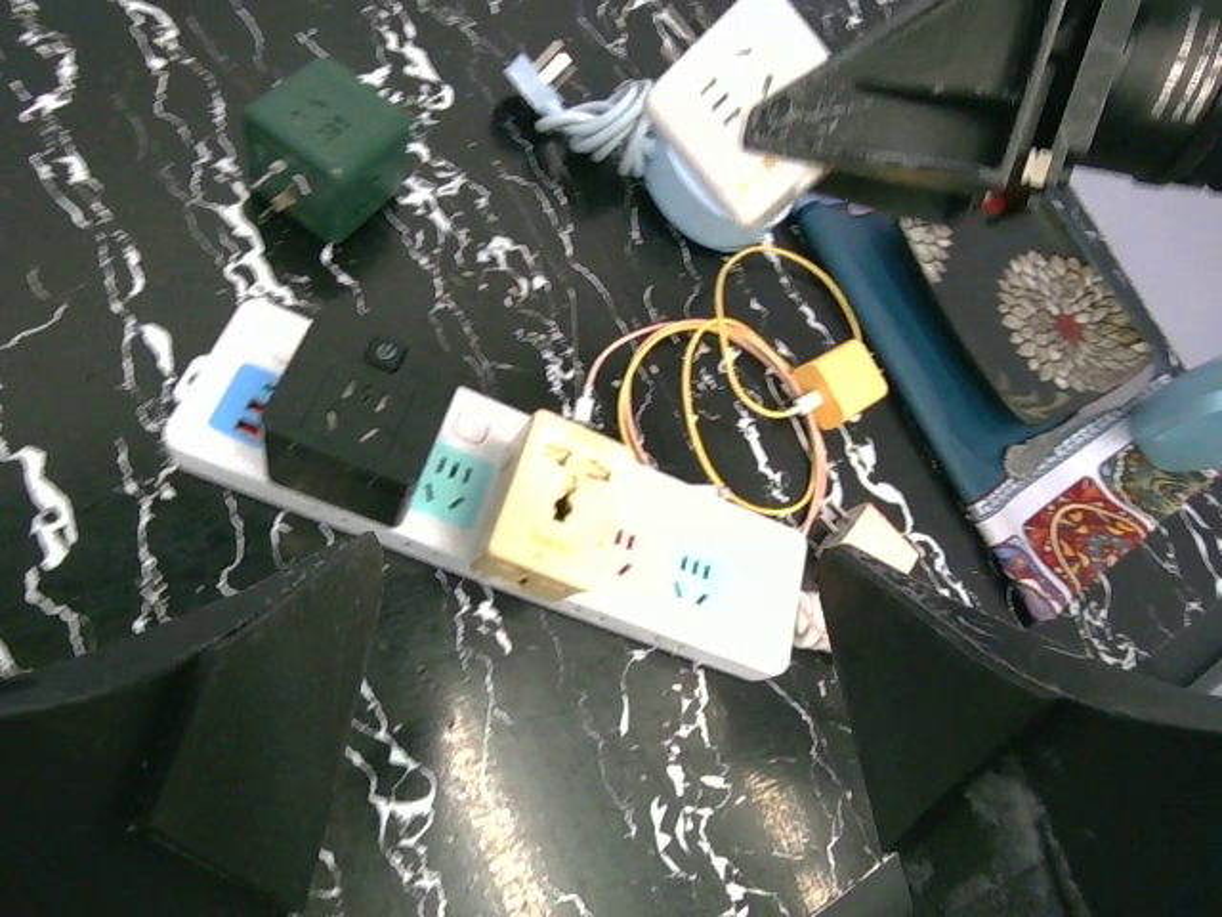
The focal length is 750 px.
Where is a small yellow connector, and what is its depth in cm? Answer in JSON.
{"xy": [846, 377], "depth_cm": 45.1}
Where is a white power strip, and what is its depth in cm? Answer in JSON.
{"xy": [715, 593], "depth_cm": 36.5}
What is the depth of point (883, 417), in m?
0.492
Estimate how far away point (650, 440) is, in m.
0.419
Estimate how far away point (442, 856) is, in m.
0.309
